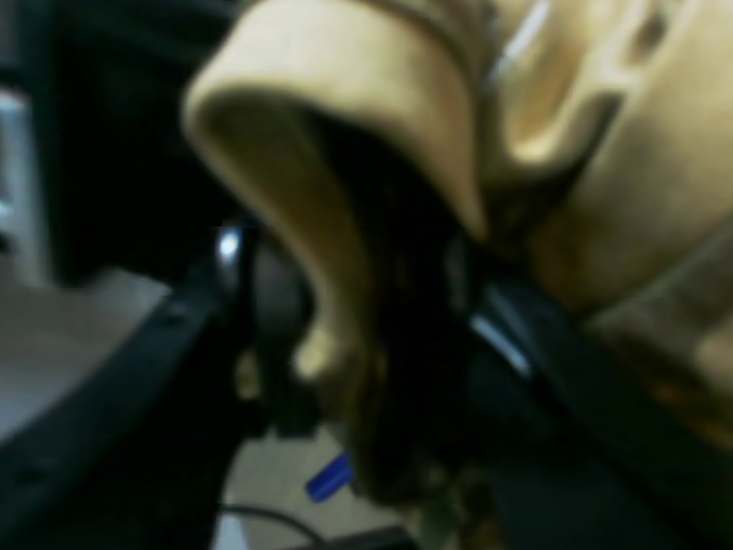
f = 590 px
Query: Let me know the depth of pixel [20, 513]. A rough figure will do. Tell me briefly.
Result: Maybe 52 mm.
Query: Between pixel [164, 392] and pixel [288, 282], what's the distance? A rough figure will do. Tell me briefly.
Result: Around 28 mm, point to point.
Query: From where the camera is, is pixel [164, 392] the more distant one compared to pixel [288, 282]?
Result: No.
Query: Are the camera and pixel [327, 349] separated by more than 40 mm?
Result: Yes.
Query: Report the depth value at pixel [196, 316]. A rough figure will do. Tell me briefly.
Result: It's roughly 84 mm from the lens.
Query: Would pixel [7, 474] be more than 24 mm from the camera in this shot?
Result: Yes.
